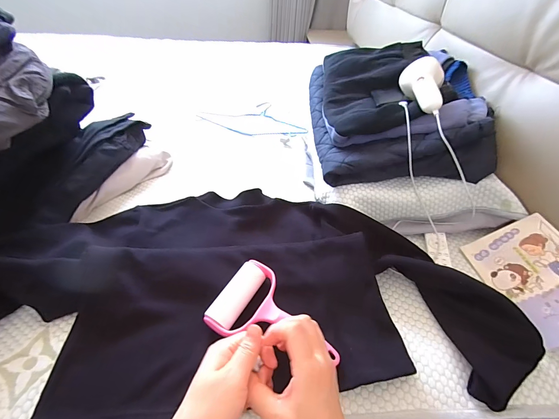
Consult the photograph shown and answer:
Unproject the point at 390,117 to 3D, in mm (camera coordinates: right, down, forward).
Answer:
(212, -175, 567)

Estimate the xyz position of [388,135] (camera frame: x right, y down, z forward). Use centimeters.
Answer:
(20.9, -14.2, 57.0)

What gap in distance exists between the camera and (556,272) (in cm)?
47.0

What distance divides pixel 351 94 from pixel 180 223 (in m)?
0.511

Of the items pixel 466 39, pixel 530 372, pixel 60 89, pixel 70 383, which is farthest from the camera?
pixel 466 39

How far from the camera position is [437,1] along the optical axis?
37.51 inches

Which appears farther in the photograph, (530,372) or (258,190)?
(258,190)

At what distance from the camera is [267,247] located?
532 millimetres

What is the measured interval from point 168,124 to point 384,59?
0.643m

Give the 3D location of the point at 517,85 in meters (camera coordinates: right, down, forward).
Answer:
(0.485, -0.252, 0.603)

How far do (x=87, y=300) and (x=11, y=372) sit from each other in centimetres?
11.6

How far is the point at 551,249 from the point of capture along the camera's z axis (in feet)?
1.605

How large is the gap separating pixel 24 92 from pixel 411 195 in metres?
0.706

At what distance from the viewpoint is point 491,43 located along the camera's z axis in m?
0.678

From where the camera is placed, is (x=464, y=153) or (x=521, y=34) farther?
(x=521, y=34)

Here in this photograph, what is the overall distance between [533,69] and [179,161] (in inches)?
31.83

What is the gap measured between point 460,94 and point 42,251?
900 mm

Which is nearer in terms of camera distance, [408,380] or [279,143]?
[408,380]

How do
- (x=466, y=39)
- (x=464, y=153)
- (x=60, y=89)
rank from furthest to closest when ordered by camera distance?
(x=466, y=39)
(x=60, y=89)
(x=464, y=153)

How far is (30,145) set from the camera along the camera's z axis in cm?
56.9

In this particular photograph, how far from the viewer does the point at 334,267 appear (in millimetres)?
483

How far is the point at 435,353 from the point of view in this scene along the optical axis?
16.77 inches

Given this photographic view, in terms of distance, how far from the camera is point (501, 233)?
0.548 m
